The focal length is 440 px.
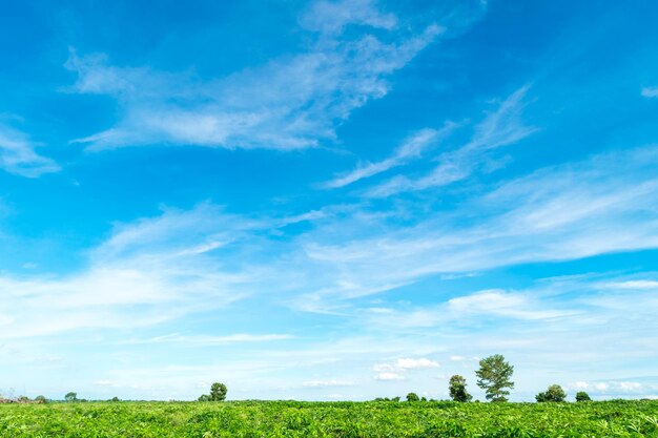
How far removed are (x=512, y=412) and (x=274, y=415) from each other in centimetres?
1594

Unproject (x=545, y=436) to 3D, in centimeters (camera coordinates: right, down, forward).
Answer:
(742, 747, 1520)

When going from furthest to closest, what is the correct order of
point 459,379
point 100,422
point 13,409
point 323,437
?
point 459,379 > point 13,409 > point 100,422 > point 323,437

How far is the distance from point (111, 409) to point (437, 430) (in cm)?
2549

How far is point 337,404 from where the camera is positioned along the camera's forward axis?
1453 inches

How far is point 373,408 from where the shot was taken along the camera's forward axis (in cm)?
3400

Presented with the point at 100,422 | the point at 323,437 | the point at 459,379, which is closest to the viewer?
the point at 323,437

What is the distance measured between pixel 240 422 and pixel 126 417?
29.8 ft

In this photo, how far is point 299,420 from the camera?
947 inches

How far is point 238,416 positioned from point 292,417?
4.35m

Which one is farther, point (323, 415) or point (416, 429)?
point (323, 415)

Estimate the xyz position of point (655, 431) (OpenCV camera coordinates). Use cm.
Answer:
(1144, 744, 1551)

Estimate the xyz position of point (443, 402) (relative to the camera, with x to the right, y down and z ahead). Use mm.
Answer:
(10036, 16187, 38938)

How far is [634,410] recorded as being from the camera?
28.9m

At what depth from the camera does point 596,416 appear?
83.7 ft

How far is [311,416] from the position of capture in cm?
2614

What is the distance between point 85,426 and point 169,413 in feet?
22.1

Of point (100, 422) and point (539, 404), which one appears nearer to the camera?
point (100, 422)

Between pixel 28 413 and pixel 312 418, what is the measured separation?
72.4ft

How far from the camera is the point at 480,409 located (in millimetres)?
31766

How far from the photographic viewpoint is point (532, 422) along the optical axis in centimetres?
2339

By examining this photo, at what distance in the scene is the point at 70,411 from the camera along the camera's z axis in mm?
32906

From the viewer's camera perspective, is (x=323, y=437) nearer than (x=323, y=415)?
Yes
